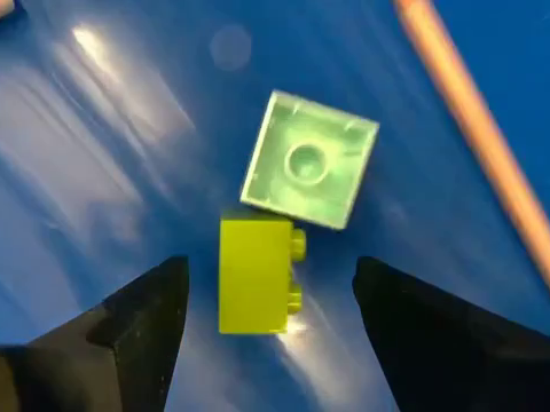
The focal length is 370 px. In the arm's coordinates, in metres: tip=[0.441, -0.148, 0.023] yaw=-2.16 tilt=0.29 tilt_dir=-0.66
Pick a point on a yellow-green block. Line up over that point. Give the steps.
Yellow-green block: pixel (256, 276)
Going straight down, the gripper lands at: (275, 269)
Offset right in the picture: about -0.006 m
Offset up in the picture: about 0.002 m
Picture right, in the arm's axes = (cos(yaw), sin(yaw)) = (cos(-2.16), sin(-2.16)) = (-0.556, -0.831)
Picture up, in the arm's axes = (-sin(yaw), cos(yaw)) = (0.831, -0.556)
Move = offset right * picture right + offset up * picture up = -0.006 * (-0.556, -0.831) + 0.002 * (0.831, -0.556) = (0.005, 0.004) m
New position = tip + move = (0.441, -0.148) + (0.005, 0.004) = (0.446, -0.144) m
Distance to move = sqrt(0.005^2 + 0.004^2) = 0.006 m
Already lined up (within 0.02 m)? 0.006 < 0.02, so yes
